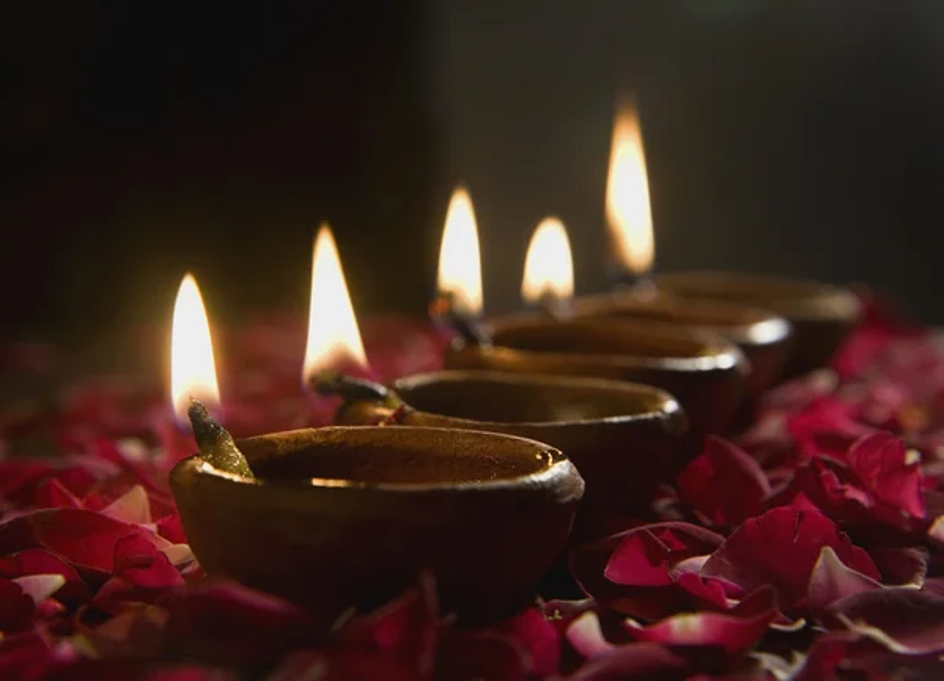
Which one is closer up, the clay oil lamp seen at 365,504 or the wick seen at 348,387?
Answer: the clay oil lamp
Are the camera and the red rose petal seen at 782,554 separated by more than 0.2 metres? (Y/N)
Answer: Y
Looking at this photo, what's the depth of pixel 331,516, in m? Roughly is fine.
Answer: 0.30 metres
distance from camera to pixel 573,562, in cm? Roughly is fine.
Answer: 34 centimetres
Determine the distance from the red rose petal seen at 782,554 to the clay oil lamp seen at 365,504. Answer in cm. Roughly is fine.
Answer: 8 centimetres
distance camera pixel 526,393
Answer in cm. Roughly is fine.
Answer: 39 centimetres
